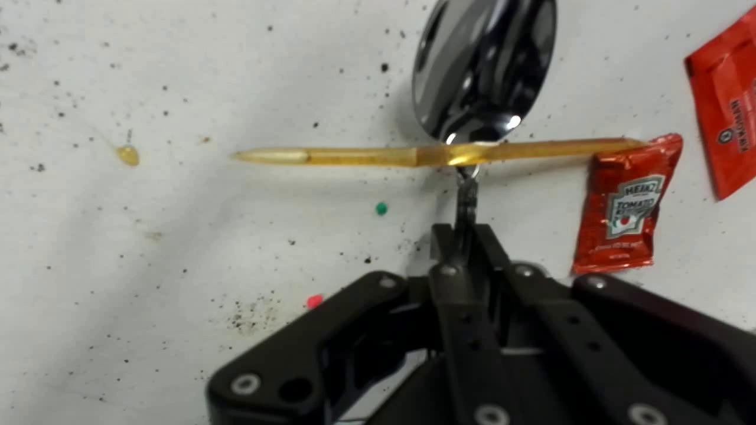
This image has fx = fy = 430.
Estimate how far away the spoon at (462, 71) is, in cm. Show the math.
Actual span ≈ 4.1 cm
Edge pixels: (413, 71), (547, 71)
Span in pixels = 547 - 413 = 134 px
Distance = focal length · actual span / span in pixels = 430 · 4.1 / 134 = 13.2 cm
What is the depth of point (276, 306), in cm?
17.7
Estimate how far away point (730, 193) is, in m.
0.215
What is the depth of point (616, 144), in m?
0.180
